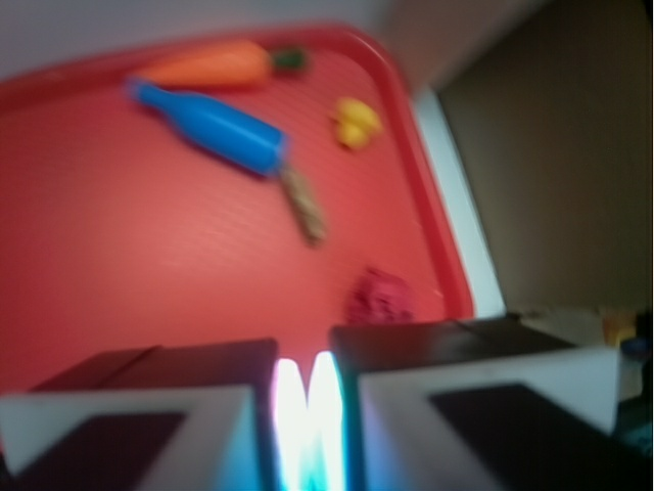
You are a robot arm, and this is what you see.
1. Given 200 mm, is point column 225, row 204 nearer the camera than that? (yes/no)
No
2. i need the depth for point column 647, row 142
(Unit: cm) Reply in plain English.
The range from the camera to point column 647, row 142 is 16 cm.
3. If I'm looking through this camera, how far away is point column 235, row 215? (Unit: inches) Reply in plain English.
The distance from the camera to point column 235, row 215 is 9 in.
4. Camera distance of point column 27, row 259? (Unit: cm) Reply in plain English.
The estimated depth of point column 27, row 259 from the camera is 21 cm.
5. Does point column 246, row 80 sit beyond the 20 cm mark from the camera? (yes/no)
Yes
